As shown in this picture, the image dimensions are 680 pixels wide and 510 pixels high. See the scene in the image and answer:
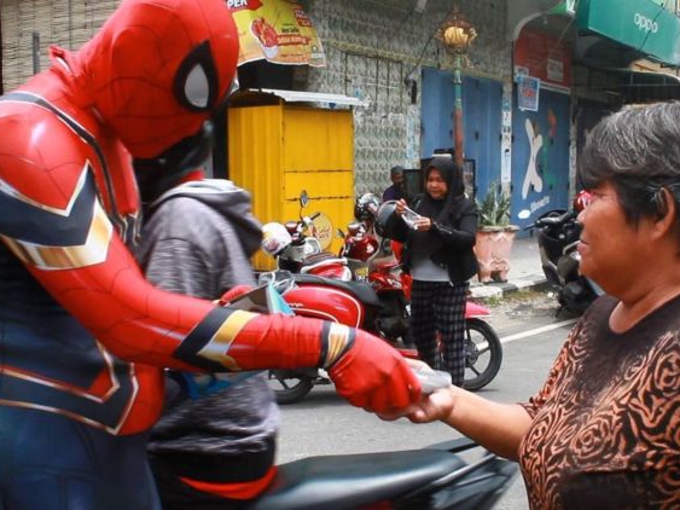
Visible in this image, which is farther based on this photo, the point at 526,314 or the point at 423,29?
the point at 423,29

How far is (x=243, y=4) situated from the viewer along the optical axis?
929 cm

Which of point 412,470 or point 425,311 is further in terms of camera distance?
point 425,311

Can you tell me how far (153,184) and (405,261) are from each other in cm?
367

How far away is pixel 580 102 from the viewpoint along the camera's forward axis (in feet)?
58.9

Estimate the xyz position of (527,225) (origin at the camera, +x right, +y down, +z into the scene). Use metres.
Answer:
(3.30, -0.52, 15.62)

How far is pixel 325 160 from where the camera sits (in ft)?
32.9

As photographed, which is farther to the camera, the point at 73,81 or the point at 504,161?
the point at 504,161

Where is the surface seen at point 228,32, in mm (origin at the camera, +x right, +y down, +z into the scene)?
(-197, -396, 1597)

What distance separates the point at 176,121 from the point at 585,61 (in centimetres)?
1709

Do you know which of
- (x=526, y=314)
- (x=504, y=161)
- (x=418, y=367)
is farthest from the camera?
(x=504, y=161)

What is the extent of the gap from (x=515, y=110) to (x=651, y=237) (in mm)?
14223

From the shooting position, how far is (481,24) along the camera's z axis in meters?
14.0

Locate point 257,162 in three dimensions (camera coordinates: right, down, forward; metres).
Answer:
(-0.88, -0.99, 9.62)

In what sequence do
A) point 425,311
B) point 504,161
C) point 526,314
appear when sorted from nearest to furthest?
1. point 425,311
2. point 526,314
3. point 504,161

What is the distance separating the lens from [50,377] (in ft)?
5.13

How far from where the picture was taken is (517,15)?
14517mm

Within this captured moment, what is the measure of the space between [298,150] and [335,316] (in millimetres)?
4667

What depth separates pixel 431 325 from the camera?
18.3 ft

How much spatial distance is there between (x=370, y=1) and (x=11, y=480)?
10.6 meters

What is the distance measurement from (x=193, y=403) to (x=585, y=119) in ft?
57.2

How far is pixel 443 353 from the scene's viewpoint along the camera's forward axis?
18.0 feet

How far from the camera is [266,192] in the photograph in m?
9.58
